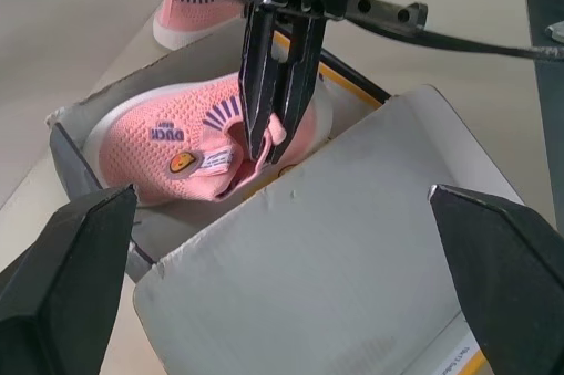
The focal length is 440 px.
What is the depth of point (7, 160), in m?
0.331
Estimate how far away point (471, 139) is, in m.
0.235
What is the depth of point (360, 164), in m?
0.226
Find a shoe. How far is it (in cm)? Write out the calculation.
Location: (174, 143)
Edges: (88, 163), (331, 116)
Size in the image = sqrt((331 - 88)^2 + (163 - 116)^2) = 248 px
True size: about 14.6 cm
Distance = focal length * true size / size in the image = 440 * 14.6 / 248 = 25.9 cm
